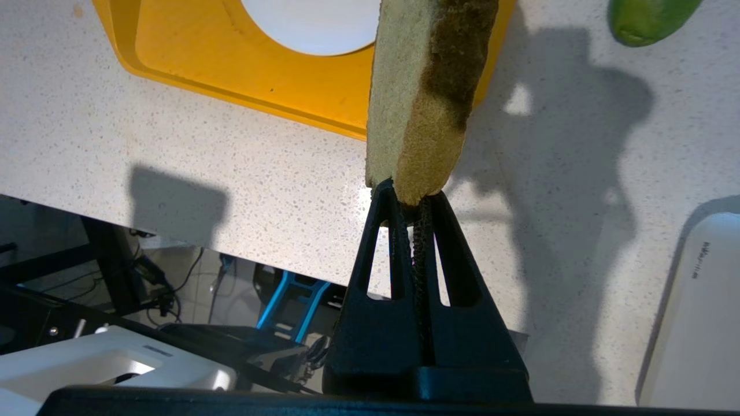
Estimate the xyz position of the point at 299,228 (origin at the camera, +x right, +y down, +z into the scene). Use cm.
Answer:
(-8.1, 2.0, 42.7)

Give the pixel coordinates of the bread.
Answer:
[422, 98]

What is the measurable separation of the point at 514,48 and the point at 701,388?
0.330 meters

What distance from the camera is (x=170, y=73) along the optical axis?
0.422 metres

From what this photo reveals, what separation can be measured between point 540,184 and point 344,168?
0.662 feet

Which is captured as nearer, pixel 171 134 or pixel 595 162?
pixel 595 162

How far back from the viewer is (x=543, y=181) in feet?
1.224

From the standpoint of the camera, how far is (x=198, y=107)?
425 millimetres

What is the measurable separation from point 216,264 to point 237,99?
1.103 m

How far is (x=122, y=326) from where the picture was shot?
505 mm

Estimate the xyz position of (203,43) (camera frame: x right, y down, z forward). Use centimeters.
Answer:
(-18.4, -18.5, 41.0)

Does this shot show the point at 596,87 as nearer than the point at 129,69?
Yes

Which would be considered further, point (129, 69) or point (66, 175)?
point (66, 175)

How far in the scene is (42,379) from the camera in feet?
1.190

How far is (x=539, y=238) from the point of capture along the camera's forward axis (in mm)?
384

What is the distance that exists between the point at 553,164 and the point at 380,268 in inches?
8.10

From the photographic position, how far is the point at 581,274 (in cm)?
38.3

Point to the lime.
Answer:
(648, 21)

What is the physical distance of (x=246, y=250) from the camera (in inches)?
17.50
